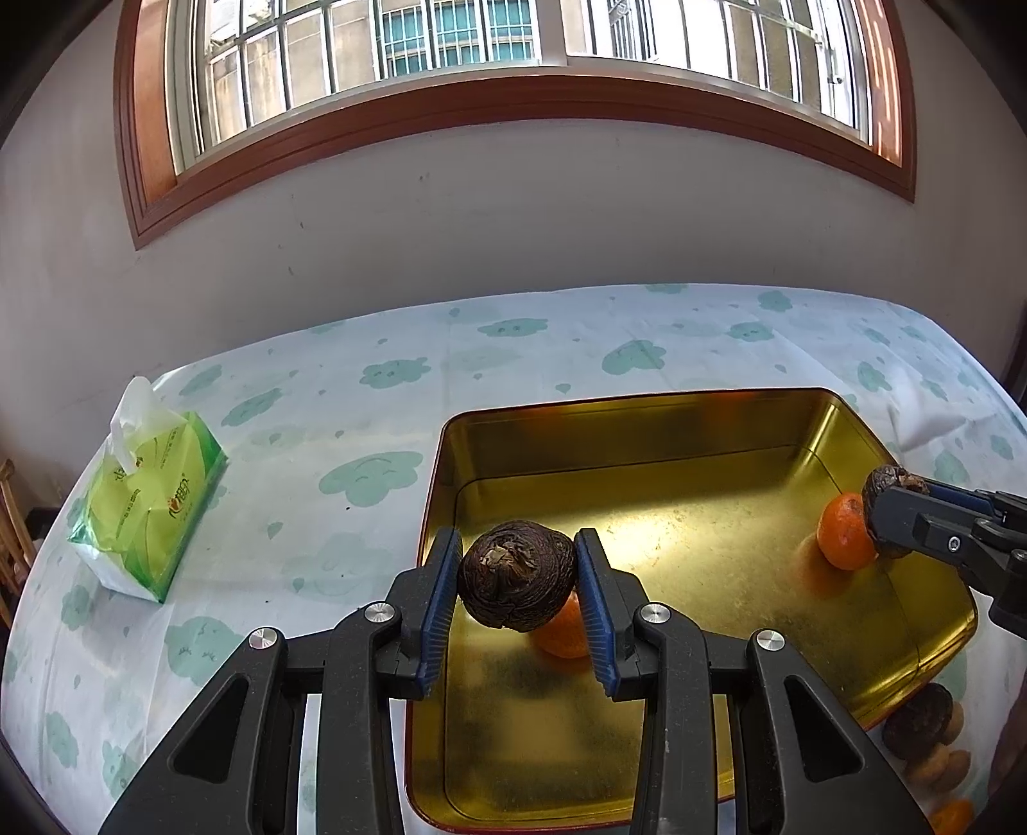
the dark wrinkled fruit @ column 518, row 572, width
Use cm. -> Roughly 3.2 cm
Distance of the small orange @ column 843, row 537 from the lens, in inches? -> Roughly 5.5 in
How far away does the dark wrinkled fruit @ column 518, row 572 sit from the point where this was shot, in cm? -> Roughly 10.3 cm
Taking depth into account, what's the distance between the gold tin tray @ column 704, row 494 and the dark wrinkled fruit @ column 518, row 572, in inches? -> Roughly 5.7 in
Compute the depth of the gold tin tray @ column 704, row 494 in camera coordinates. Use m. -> Roughly 0.202 m
